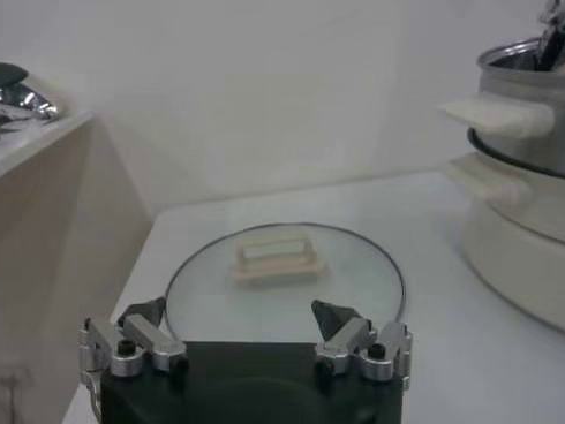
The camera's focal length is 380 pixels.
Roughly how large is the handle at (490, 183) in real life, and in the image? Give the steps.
Actual span ≈ 7.5 cm
Opposite edges: (453, 160), (521, 202)
Span in pixels = sqrt((521 - 453)^2 + (202 - 160)^2) = 80 px
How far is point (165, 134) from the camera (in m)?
0.665
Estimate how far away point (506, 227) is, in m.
0.344
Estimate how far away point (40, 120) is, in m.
0.585
